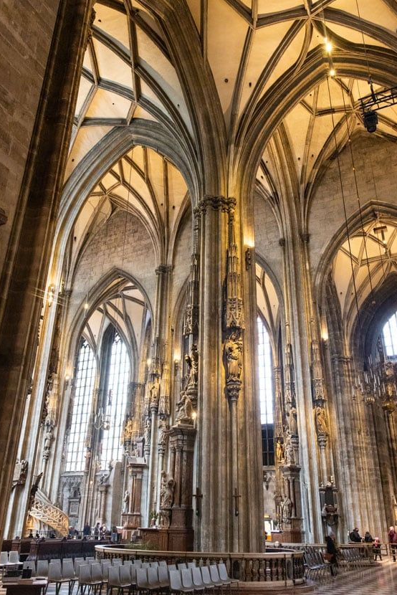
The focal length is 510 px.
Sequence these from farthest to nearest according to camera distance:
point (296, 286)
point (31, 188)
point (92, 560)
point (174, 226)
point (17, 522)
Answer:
point (174, 226)
point (296, 286)
point (17, 522)
point (92, 560)
point (31, 188)

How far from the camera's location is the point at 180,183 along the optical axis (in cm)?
2480

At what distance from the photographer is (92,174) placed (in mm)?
22136

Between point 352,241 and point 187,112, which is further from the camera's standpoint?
point 352,241

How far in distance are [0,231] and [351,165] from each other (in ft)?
67.4

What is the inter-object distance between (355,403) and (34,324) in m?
24.4

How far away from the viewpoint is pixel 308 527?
61.9 ft

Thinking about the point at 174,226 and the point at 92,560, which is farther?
the point at 174,226

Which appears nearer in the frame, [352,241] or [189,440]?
[189,440]

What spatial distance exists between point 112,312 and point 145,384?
25.8ft

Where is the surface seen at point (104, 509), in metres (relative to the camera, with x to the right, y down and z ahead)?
(-5.67, 12.85, 31.05)

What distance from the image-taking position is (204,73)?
16852mm

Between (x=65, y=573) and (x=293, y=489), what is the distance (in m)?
12.3

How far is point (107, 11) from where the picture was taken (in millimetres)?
16252

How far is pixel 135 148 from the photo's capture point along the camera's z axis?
24.3 meters

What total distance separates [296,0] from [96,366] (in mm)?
26949

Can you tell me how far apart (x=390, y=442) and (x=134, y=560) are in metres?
26.2

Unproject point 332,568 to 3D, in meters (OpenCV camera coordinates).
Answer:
(3.87, 7.78, 14.71)

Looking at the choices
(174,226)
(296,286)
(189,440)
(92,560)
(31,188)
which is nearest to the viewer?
(31,188)

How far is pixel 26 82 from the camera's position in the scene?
22.9 ft

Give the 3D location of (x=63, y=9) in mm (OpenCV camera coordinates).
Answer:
(-2251, -4797, 8401)

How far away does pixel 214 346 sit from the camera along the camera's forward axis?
48.4ft

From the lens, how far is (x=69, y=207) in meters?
21.8
